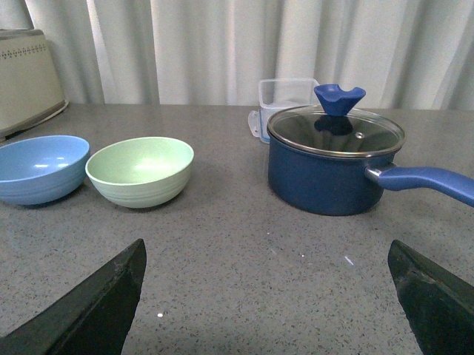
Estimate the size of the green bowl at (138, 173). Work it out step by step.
Actual span ~ 12.2 cm
Opposite edges: (86, 172), (190, 172)
Span in the image = 190 - 86 = 104 px
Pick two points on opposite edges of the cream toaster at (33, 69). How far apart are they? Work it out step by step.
Actual span ~ 20.0 cm
Opposite edges: (33, 29), (33, 125)
Span in the image = 125 - 29 = 96 px
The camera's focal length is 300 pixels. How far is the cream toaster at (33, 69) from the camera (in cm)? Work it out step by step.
Distance from the camera = focal length * actual span / span in the image = 300 * 20.0 / 96 = 62.5 cm
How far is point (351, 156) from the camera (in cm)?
30.7
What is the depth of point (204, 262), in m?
0.294
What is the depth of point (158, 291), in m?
0.265
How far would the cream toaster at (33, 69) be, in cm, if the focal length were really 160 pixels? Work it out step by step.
Distance from the camera = focal length * actual span / span in the image = 160 * 20.0 / 96 = 33.3 cm
